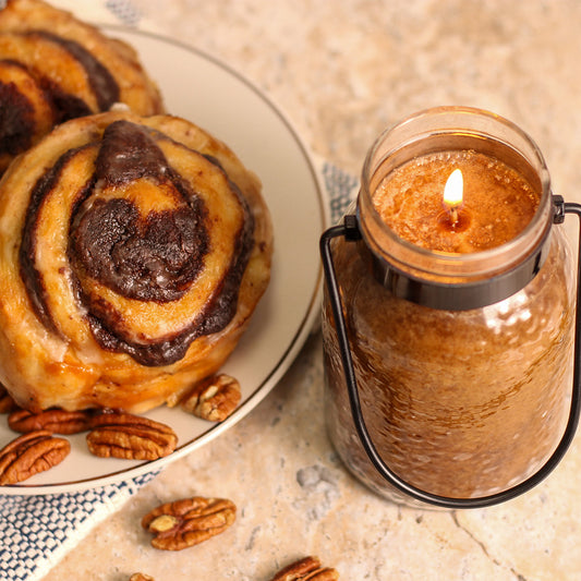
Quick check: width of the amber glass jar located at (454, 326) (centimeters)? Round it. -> Around 9 centimeters, I'd say.
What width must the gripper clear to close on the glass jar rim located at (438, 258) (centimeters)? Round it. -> Something like 7 centimeters.
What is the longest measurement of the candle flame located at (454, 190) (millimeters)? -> 14 millimeters or so.
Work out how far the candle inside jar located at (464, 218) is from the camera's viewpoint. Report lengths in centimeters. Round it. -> The depth is 46 centimeters.
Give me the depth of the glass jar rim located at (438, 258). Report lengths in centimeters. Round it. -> 43 centimeters or so.
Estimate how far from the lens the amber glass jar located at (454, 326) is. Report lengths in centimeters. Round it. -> I'd estimate 45 centimeters.
